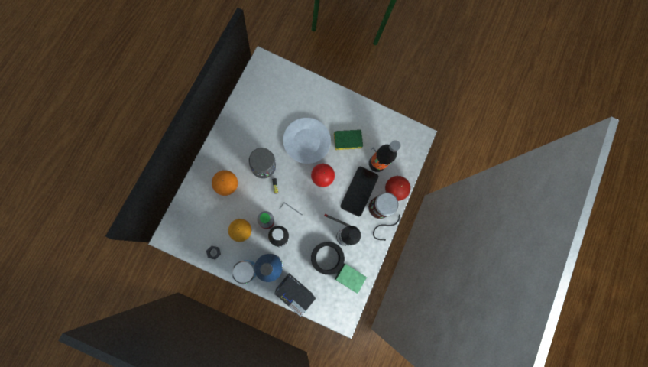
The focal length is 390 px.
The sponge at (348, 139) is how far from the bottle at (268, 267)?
0.56 m
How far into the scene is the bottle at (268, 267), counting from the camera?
0.96 m
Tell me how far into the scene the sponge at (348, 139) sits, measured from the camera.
1.32 m
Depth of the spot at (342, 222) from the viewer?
1.29 m
